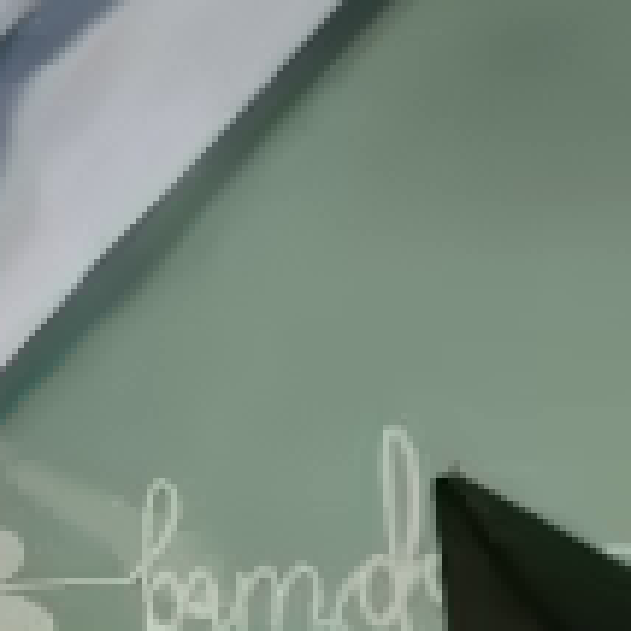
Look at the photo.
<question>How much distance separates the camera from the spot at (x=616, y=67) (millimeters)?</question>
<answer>205</answer>
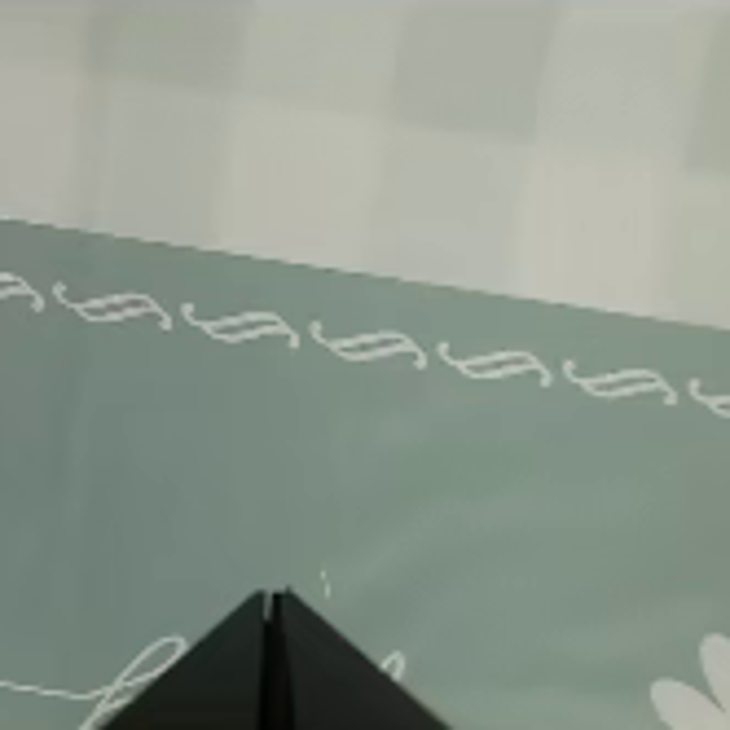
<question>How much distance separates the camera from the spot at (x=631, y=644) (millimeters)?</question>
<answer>317</answer>
